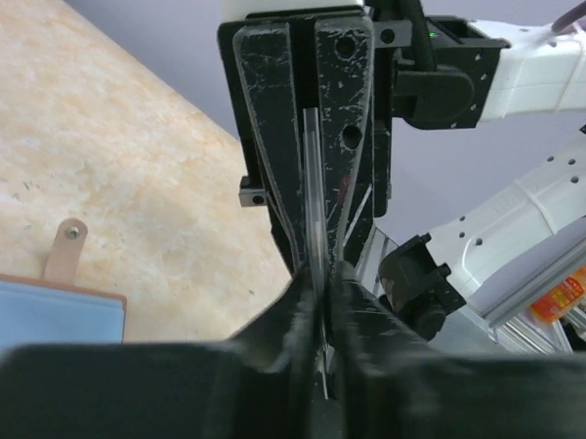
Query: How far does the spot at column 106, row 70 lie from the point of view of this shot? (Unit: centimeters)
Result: 62.7 cm.
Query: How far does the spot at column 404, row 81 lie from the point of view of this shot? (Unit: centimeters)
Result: 24.3 cm.
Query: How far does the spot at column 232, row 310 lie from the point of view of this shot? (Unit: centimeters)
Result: 43.5 cm.
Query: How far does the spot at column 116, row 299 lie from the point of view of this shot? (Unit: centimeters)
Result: 35.1 cm.
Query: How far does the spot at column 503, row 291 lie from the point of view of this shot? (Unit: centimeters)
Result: 75.2 cm.
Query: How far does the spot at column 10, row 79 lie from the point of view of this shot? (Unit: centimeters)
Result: 48.8 cm.
